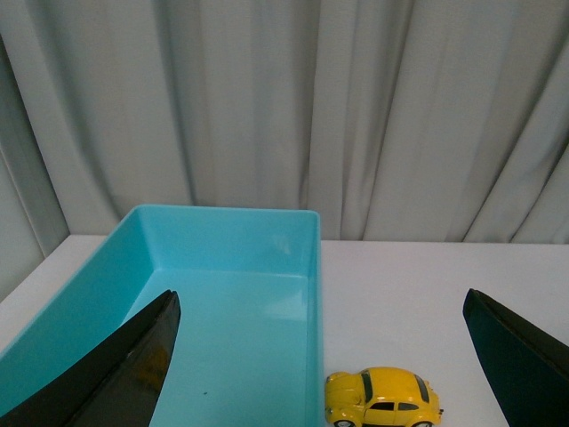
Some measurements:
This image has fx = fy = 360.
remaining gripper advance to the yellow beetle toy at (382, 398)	99 millimeters.
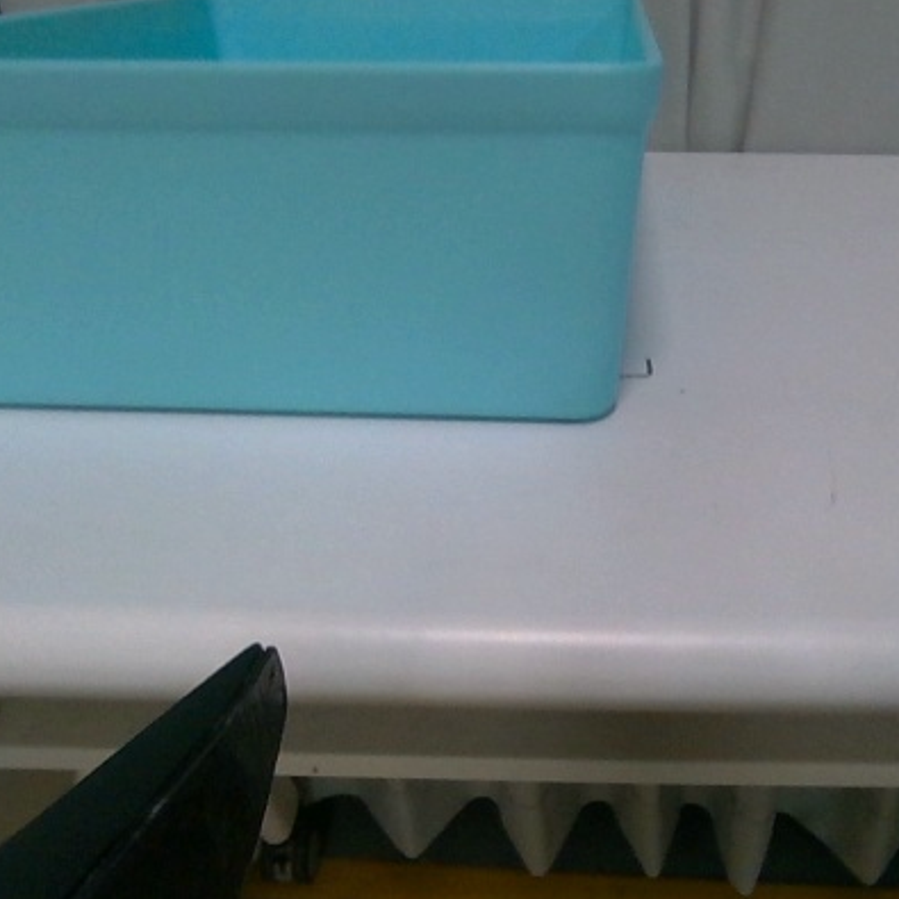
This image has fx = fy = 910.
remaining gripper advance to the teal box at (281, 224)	191 millimeters.
